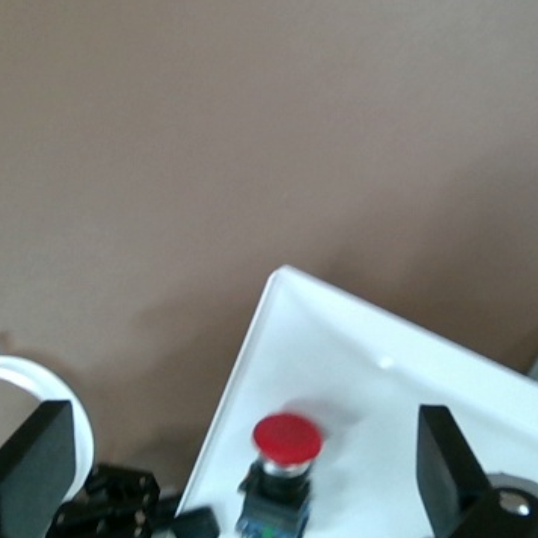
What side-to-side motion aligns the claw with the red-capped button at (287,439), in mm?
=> 11 millimetres to the right.
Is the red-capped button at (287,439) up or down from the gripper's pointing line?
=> Down.
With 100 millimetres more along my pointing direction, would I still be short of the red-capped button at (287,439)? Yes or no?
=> Yes.
